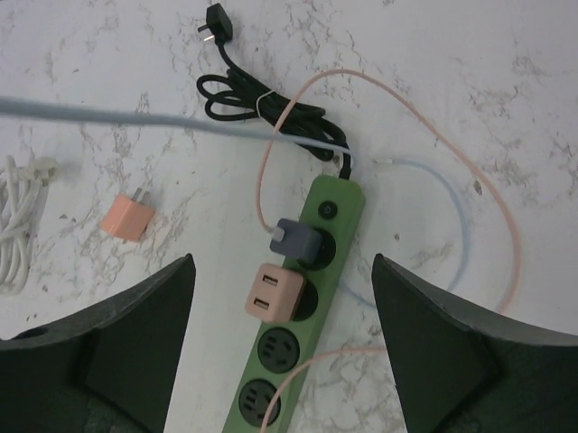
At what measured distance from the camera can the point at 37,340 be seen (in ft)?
0.23

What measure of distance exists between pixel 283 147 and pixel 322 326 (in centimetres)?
18.5

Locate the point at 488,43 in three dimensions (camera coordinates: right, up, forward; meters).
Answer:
(0.190, 0.165, 0.331)

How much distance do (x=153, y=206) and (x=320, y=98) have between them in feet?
0.74

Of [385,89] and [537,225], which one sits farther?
[385,89]

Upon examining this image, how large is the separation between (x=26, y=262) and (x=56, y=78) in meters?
0.28

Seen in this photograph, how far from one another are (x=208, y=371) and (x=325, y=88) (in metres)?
0.31

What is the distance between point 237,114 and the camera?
0.38 meters

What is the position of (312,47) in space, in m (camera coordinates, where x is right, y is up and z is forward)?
(0.029, 0.191, 0.394)

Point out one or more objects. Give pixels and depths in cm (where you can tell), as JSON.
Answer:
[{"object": "pink plug", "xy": [278, 293], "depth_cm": 25.5}, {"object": "grey plug", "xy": [302, 239], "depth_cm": 27.0}, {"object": "small orange adapter", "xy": [128, 217], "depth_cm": 37.5}, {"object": "marble table", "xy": [470, 81], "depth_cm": 32.8}, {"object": "coiled black cord", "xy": [262, 99]}]

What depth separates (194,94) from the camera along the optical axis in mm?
433

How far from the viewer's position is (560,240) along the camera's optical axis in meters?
0.27

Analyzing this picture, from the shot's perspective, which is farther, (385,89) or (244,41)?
(244,41)

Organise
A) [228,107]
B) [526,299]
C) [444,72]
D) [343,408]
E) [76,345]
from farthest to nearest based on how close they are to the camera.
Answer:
[228,107]
[444,72]
[343,408]
[526,299]
[76,345]

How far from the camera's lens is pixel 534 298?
270 millimetres

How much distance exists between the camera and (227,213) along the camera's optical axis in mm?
376

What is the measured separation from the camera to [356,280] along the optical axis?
0.32 m

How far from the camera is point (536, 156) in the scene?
294 millimetres
